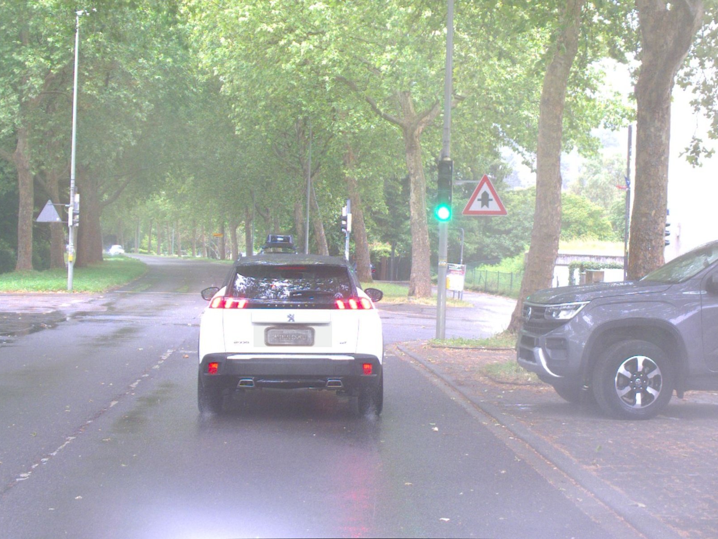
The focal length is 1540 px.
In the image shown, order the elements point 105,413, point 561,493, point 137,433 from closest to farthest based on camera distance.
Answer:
point 561,493 < point 137,433 < point 105,413

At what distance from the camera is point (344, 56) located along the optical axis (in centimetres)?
4431

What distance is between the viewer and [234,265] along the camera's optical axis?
1383cm

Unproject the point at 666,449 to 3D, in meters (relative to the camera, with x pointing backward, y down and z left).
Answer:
(-12.57, 1.46, -2.51)

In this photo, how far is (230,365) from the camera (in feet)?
45.5

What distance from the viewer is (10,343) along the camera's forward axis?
24704 millimetres

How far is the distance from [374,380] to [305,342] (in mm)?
708

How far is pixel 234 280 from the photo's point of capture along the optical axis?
45.7 ft

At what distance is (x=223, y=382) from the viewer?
545 inches

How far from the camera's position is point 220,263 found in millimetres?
13894

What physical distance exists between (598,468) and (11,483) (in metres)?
4.23

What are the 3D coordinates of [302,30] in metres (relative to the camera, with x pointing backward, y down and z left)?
(-46.85, -7.22, 1.73)

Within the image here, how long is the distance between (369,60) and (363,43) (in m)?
2.77

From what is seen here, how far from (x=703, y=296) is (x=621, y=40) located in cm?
2031

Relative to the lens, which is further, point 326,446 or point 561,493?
point 326,446

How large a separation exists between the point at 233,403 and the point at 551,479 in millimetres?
3922

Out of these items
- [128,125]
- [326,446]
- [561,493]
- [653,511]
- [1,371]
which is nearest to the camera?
[653,511]

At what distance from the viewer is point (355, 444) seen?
13.8m

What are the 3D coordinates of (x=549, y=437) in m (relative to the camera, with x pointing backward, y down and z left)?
(-13.22, 1.43, -1.63)

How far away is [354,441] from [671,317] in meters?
3.35

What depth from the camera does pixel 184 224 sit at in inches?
545

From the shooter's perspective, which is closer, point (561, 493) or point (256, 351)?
point (561, 493)
